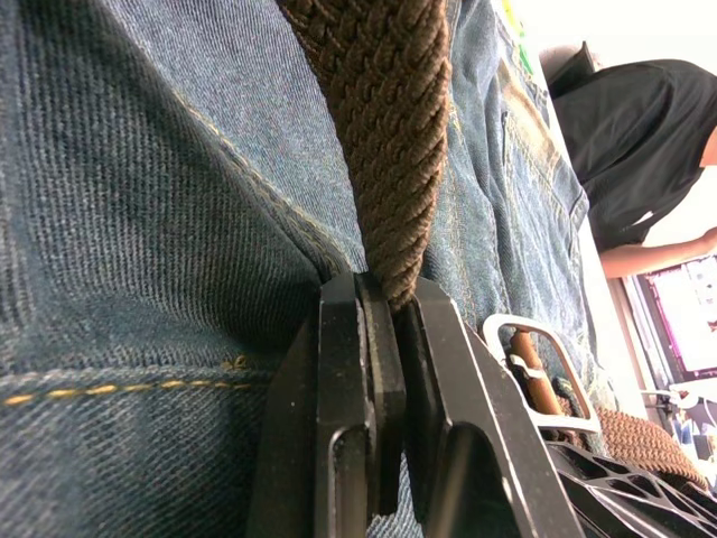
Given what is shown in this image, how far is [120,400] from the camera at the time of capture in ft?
0.219

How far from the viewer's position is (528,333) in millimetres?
204

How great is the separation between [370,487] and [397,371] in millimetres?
16

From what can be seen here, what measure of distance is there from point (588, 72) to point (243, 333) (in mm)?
1059

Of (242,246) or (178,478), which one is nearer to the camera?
(178,478)

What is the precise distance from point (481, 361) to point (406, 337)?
0.013 metres

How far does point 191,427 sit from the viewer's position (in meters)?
0.073

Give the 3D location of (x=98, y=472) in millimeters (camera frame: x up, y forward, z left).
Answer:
(-29, 62, 36)

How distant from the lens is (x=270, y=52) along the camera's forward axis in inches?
5.14

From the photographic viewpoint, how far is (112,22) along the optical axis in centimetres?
7.4

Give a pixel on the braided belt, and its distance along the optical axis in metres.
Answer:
(385, 122), 0.067 metres

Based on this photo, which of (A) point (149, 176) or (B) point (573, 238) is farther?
(B) point (573, 238)

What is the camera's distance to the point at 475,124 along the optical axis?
10.00 inches

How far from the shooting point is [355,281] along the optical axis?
85 millimetres

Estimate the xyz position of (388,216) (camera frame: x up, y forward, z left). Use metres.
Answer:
(0.008, 0.074, -0.006)

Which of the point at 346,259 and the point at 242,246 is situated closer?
the point at 242,246

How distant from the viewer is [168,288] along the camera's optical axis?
0.263ft
